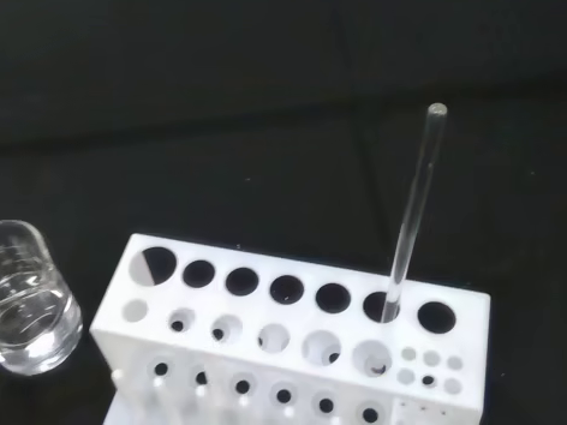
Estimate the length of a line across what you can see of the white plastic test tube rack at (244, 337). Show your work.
Actual size: about 23.0 cm
Edges: (91, 329), (487, 329)
Size in pixels = 487 - 91 = 396 px
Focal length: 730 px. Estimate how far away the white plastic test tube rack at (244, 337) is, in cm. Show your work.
Distance from the camera = focal length * actual size / size in pixels = 730 * 23.0 / 396 = 42.4 cm
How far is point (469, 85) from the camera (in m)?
0.667
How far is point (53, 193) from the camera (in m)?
0.632
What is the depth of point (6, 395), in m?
0.515
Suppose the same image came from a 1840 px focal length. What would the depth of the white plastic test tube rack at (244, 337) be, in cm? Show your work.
Distance from the camera = focal length * actual size / size in pixels = 1840 * 23.0 / 396 = 106.9 cm
